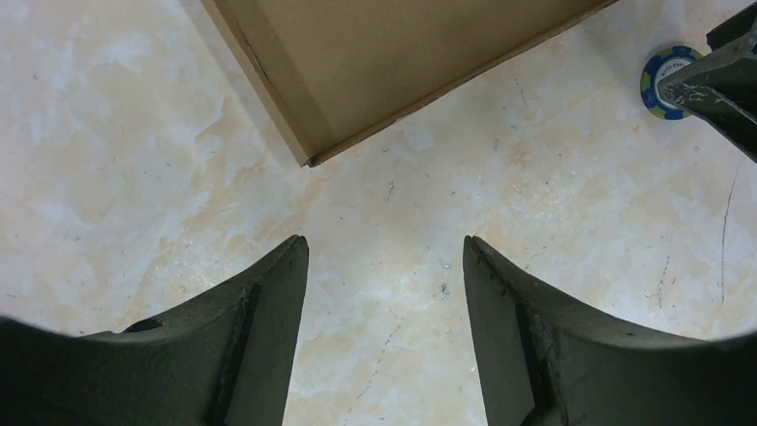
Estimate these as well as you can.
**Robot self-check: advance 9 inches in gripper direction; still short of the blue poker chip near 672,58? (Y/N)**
N

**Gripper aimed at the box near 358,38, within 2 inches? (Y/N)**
Y

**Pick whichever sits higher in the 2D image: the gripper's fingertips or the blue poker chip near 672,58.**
In the 2D image, the blue poker chip near 672,58 appears higher than the gripper's fingertips.

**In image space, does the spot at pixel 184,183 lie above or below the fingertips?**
The spot at pixel 184,183 appears above the fingertips in the camera image.

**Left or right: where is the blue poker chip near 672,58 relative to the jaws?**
It's right for the blue poker chip near 672,58.

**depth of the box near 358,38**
About 8.2 inches from the camera.

